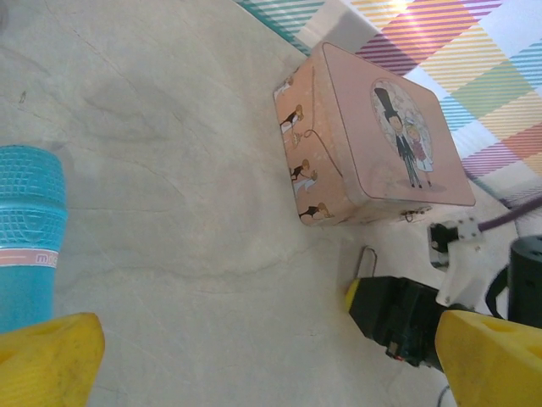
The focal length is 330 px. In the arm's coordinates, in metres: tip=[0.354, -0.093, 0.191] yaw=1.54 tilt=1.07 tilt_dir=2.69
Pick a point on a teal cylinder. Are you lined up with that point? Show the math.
Teal cylinder: at (30, 238)
Where the gripper would land if lowered straight down: (110, 355)
Offset right in the image ≈ -0.063 m
Offset up in the image ≈ 0.054 m
Image right, in the arm's axes = (cos(yaw), sin(yaw)) = (cos(1.54), sin(1.54)) = (0.031, 1.000)
Image up, in the arm's axes = (-sin(yaw), cos(yaw)) = (-1.000, 0.031)
Move = offset right × image right + offset up × image up = -0.063 × (0.031, 1.000) + 0.054 × (-1.000, 0.031) = (-0.056, -0.061) m
Target = tip + move = (0.354, -0.093) + (-0.056, -0.061) = (0.298, -0.154) m
Distance to move = √((-0.056)² + (-0.061)²) = 0.083 m
Lined up (within 0.02 m)? 0.083 ≥ 0.02, so no
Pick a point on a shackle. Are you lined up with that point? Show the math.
Shackle: at (366, 259)
Where the gripper would land if lowered straight down: (110, 355)
Offset right in the image ≈ 0.268 m
Offset up in the image ≈ 0.111 m
Image right, in the arm's axes = (cos(yaw), sin(yaw)) = (cos(1.54), sin(1.54)) = (0.031, 1.000)
Image up, in the arm's axes = (-sin(yaw), cos(yaw)) = (-1.000, 0.031)
Move = offset right × image right + offset up × image up = 0.268 × (0.031, 1.000) + 0.111 × (-1.000, 0.031) = (-0.103, 0.271) m
Target = tip + move = (0.354, -0.093) + (-0.103, 0.271) = (0.251, 0.178) m
Distance to move = √((-0.103)² + 0.271²) = 0.290 m
Lined up (within 0.02 m)? 0.290 ≥ 0.02, so no
